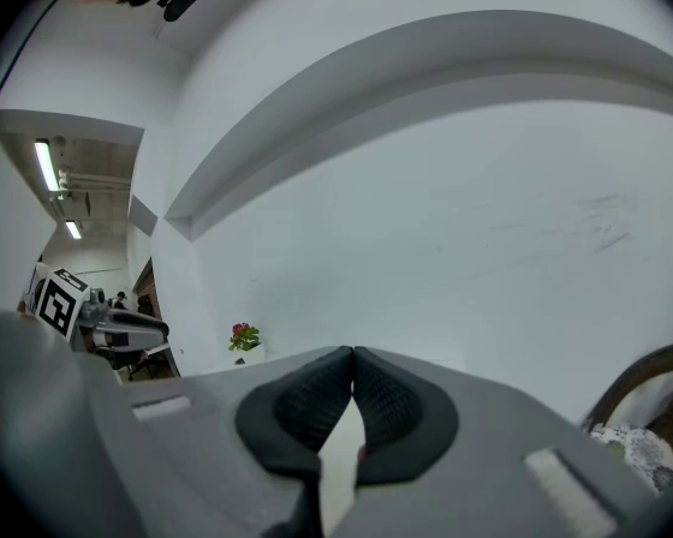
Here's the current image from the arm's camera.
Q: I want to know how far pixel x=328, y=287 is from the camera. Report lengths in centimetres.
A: 50.2 centimetres
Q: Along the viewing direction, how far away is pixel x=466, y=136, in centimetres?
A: 28.5 centimetres
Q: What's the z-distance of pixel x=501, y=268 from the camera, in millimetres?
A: 294 millimetres
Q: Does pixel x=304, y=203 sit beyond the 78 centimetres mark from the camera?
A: no
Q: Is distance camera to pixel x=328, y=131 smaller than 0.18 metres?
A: no
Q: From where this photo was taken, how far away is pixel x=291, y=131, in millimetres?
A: 494 millimetres
